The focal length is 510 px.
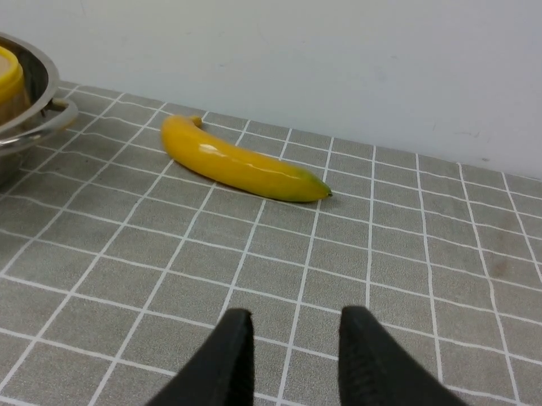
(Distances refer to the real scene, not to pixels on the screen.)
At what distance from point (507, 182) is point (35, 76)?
1.614 ft

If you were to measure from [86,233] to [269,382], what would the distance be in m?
0.190

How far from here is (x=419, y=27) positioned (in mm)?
525

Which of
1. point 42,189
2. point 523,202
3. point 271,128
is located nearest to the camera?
point 42,189

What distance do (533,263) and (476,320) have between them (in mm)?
111

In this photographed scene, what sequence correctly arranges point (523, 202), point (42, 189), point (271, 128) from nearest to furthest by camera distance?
point (42, 189) < point (523, 202) < point (271, 128)

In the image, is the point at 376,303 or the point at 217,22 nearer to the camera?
the point at 376,303

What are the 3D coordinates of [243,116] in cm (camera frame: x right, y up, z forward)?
(-3.3, 10.4, 61.7)

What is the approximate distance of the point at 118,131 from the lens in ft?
1.796

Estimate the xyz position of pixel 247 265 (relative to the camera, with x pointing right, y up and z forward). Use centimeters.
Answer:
(-1.8, -4.8, 39.1)

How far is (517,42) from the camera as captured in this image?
0.517 m

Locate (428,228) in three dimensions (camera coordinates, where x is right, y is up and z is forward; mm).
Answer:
(144, -24, 465)

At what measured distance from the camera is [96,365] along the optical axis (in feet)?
0.986

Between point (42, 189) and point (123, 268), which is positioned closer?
point (123, 268)

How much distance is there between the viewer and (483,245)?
0.454m

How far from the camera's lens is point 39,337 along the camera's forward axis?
0.313 metres

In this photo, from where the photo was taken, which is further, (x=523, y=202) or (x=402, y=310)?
(x=523, y=202)

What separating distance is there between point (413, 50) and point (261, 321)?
346 mm

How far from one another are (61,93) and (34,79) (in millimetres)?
153

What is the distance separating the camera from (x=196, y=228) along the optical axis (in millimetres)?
423

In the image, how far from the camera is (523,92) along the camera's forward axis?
54.3 centimetres

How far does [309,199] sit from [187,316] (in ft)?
0.568

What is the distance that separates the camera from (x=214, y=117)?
0.610m
